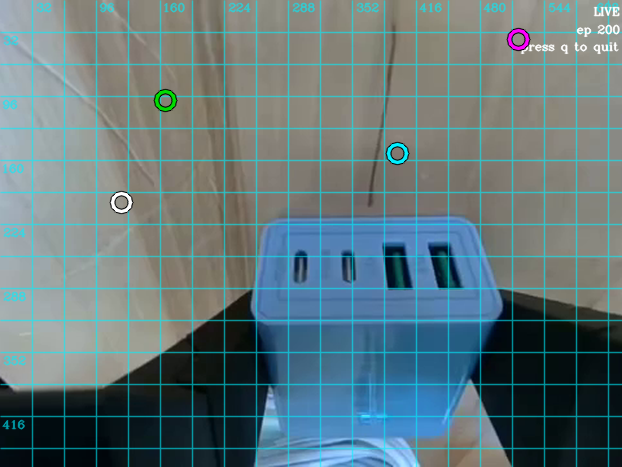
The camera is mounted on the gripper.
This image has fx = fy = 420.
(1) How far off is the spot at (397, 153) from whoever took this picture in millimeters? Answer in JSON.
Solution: {"value_mm": 80}
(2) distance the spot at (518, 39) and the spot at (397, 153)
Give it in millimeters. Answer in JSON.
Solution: {"value_mm": 27}
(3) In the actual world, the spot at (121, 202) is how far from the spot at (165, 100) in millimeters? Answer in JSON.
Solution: {"value_mm": 28}
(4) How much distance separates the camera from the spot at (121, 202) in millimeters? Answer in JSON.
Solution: {"value_mm": 90}
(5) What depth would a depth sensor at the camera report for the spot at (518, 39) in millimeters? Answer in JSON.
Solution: {"value_mm": 64}
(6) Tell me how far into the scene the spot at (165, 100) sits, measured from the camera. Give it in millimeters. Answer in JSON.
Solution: {"value_mm": 74}
